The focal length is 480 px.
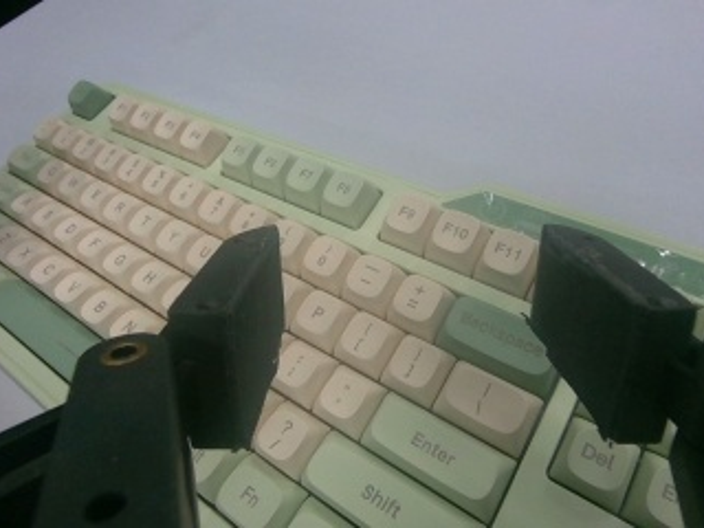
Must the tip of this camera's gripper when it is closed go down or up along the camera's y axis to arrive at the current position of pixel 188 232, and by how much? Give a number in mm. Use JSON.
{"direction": "up", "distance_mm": 19}

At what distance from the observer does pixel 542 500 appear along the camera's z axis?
121mm

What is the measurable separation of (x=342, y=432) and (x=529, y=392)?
0.056 metres

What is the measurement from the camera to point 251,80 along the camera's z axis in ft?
1.011

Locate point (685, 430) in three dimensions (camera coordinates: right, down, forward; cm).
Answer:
(4.9, 2.5, 6.8)

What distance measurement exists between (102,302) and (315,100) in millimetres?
163

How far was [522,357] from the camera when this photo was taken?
0.134 meters

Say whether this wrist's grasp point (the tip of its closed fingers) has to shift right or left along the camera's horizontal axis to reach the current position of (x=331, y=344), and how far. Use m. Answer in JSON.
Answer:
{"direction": "left", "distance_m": 0.021}

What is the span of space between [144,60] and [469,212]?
29.4 cm

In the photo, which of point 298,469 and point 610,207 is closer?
point 298,469

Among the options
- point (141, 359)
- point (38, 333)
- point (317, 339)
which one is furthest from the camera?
point (38, 333)

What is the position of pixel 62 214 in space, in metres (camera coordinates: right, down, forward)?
(-0.131, -0.023, 0.223)

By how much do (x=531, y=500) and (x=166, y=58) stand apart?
0.355m

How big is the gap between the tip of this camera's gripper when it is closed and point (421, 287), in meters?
0.043

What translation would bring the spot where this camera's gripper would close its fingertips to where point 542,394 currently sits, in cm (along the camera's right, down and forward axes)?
(3.9, 3.0, 2.0)

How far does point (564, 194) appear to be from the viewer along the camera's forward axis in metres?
0.206

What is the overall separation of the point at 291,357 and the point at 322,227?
0.054m

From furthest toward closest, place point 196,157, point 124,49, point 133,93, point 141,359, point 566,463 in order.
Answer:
point 124,49, point 133,93, point 196,157, point 566,463, point 141,359

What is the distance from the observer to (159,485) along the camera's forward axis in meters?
0.051

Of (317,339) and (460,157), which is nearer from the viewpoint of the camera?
(317,339)

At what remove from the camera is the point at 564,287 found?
0.087 m

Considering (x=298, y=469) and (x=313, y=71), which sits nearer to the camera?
(x=298, y=469)

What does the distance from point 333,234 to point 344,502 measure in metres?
0.093

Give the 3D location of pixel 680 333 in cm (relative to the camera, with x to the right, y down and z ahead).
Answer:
(4.9, 1.0, 6.8)

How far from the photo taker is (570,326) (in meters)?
0.086

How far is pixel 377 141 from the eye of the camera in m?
0.251

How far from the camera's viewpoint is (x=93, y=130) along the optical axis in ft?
0.854
